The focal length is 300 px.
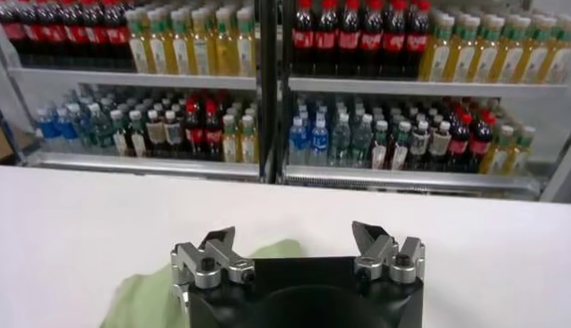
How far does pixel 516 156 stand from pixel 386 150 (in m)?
0.453

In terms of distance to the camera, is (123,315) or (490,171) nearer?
(123,315)

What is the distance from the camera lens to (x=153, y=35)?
3.242 feet

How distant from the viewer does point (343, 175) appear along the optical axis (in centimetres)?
108.4

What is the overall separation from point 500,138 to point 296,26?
0.800 meters

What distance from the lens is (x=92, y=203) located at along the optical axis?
313 millimetres

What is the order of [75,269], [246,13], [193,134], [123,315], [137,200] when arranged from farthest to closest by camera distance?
1. [193,134]
2. [246,13]
3. [137,200]
4. [75,269]
5. [123,315]

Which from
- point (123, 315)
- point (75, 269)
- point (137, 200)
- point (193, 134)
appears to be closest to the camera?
point (123, 315)

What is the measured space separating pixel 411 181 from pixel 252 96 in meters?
0.714

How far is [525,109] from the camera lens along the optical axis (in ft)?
3.803

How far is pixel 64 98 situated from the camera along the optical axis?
1263mm

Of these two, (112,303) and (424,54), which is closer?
(112,303)

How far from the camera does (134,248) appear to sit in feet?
0.863

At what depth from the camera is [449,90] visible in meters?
0.957

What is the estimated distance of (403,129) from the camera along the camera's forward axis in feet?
3.430

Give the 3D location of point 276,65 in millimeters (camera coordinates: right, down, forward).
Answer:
(-27, -298, 907)

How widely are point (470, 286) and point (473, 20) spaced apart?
0.943 meters

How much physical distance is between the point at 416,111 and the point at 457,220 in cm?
93.4

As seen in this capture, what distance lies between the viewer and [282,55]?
91.1cm

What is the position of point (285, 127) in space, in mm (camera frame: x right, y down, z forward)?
(0, -133, 1098)

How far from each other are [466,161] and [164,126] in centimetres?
113.1

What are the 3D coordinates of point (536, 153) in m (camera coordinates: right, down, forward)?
(0.972, -0.040, 1.132)
